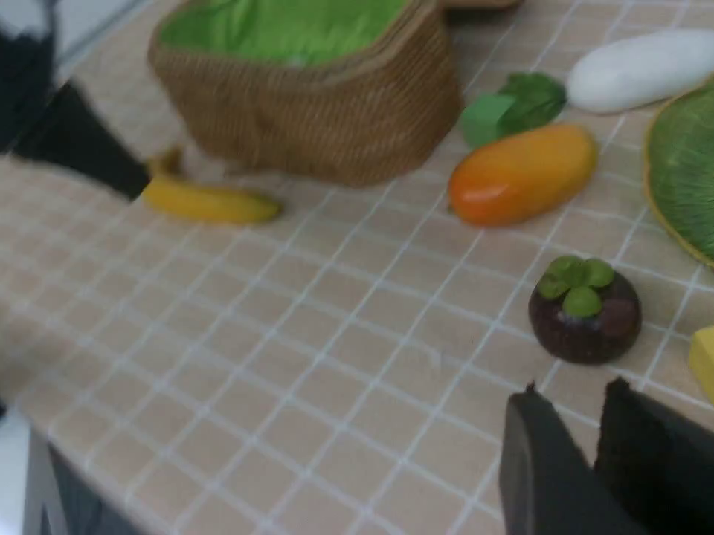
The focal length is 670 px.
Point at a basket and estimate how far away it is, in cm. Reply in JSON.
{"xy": [343, 121], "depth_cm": 53.0}
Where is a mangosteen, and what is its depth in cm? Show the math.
Pixel: (584, 314)
Endpoints: (536, 285), (635, 338)
Size in pixels = sqrt((635 - 536)^2 + (338 - 285)^2) = 112 px
True size: about 6.4 cm
Depth = focal length * true size / size in pixels = 670 * 6.4 / 112 = 38.3 cm
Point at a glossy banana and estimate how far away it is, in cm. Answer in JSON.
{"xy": [192, 201], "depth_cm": 60.9}
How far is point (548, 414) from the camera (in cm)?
10.0
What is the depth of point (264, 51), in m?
0.696
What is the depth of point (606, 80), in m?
0.542
